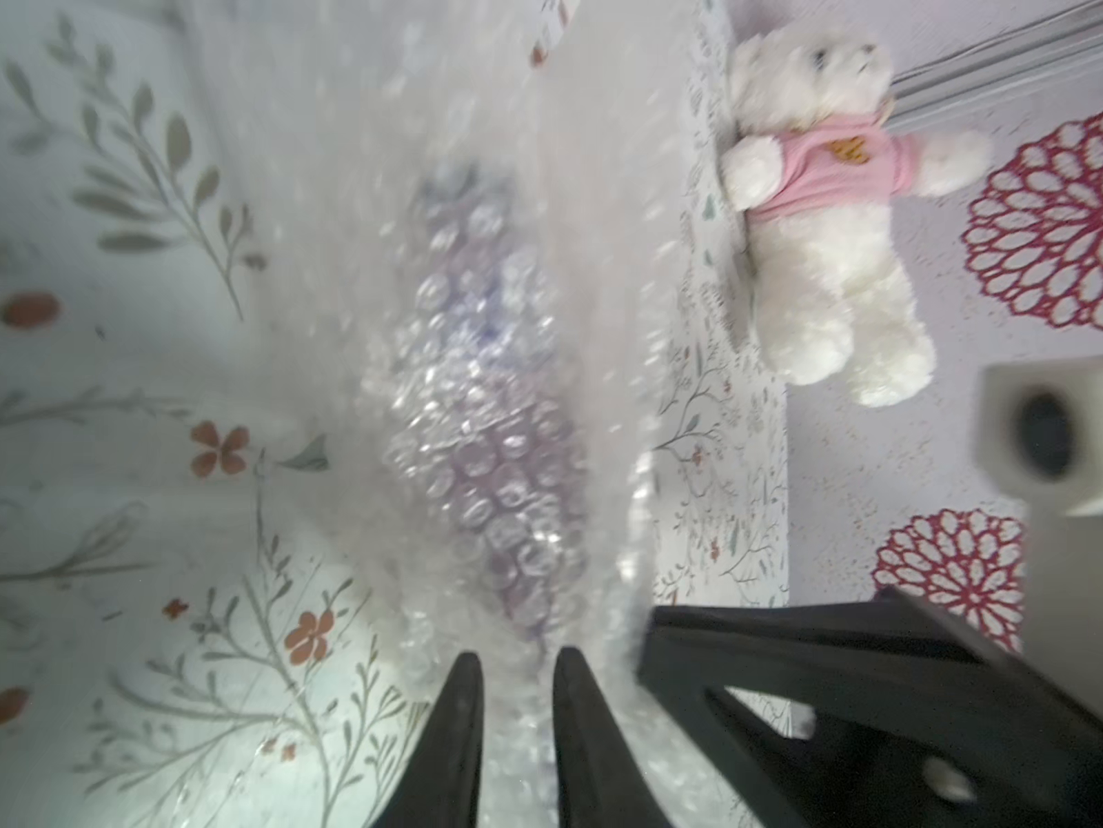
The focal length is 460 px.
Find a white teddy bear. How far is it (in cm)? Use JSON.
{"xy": [817, 168], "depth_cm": 37.4}
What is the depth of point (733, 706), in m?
0.114
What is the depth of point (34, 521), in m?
0.075
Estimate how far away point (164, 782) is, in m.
0.086
